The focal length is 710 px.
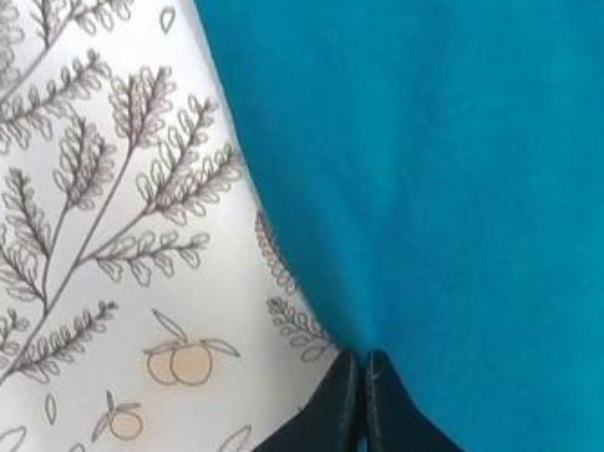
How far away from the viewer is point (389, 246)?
0.481ft

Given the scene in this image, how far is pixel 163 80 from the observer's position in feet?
0.450

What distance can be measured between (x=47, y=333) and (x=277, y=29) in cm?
7.6

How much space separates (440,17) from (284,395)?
8.3 centimetres

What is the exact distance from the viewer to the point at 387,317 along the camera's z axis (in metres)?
0.150

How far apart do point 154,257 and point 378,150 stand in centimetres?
5.0

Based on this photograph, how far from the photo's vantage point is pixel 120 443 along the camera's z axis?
155 millimetres

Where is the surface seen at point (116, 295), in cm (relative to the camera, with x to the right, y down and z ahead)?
(-3.7, 1.4, 14.7)

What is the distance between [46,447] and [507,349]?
102 millimetres

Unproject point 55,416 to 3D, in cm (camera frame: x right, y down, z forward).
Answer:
(-5.2, 4.1, 15.3)

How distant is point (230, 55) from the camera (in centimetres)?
13.6

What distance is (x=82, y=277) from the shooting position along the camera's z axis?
0.479ft

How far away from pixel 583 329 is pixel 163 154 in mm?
95

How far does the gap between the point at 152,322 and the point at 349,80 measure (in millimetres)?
63

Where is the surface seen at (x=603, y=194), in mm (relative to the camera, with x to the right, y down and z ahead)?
(62, -7, 142)

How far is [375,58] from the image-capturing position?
0.453ft

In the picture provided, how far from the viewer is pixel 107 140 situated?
0.458ft

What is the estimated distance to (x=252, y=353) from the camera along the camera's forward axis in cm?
15.0
